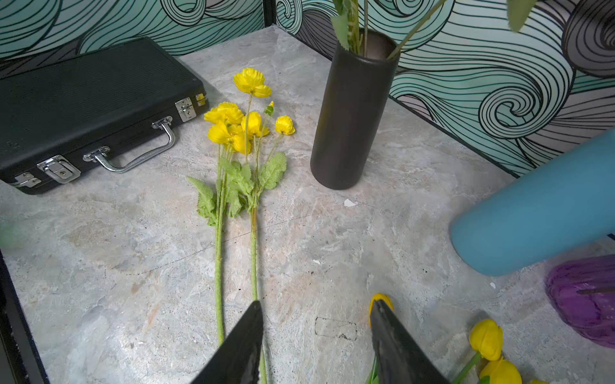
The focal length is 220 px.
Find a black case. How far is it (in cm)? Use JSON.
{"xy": [88, 103], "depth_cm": 34.2}
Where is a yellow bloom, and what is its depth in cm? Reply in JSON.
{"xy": [248, 79], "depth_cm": 39.6}
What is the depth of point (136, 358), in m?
0.24
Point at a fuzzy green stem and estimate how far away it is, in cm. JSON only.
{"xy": [477, 356], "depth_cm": 27.4}
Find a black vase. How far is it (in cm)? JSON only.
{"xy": [359, 80], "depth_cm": 24.2}
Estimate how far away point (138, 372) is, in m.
0.24
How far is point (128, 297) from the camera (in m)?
0.27
